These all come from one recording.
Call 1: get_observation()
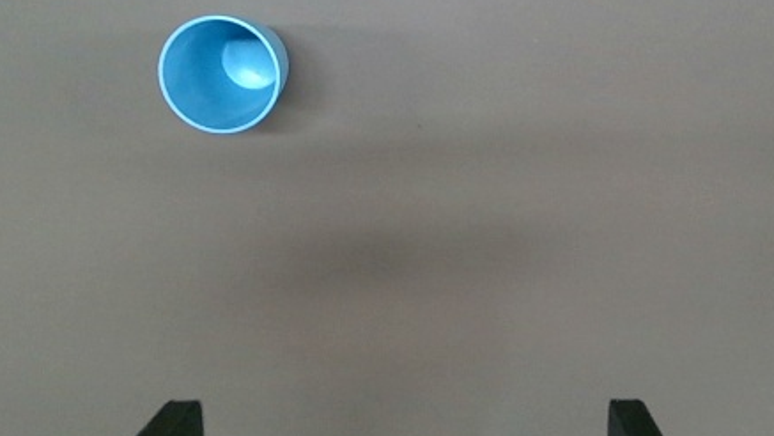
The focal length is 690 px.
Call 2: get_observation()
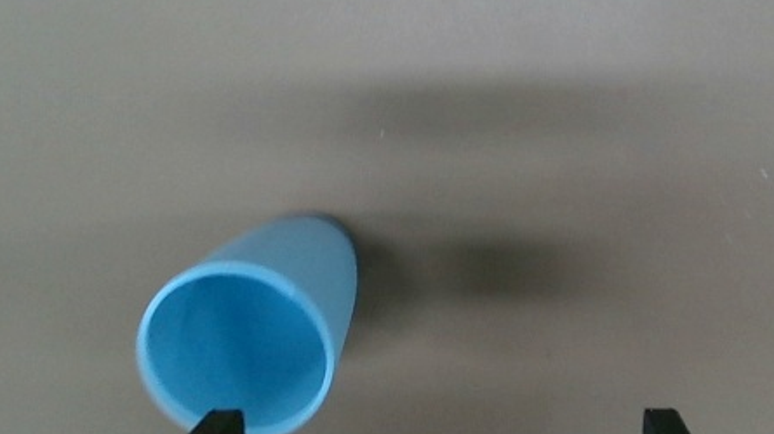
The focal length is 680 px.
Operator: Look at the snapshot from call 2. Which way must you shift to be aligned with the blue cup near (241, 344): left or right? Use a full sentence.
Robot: To reach the blue cup near (241, 344), the hand has to go left.
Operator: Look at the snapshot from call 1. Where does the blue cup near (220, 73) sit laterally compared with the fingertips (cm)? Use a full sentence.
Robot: Lining my fingers up with the blue cup near (220, 73) takes a sideways move of 17.3 centimetres to the left.
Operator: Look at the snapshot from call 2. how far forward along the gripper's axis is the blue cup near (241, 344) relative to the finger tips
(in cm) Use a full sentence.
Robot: Moving straight along its axis, the tool tip reaches the level of the blue cup near (241, 344) after 16.7 centimetres.
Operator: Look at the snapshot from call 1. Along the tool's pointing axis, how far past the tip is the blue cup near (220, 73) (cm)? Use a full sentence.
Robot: Along where the gripper points, the separation between its tips and the blue cup near (220, 73) is 38.5 centimetres.
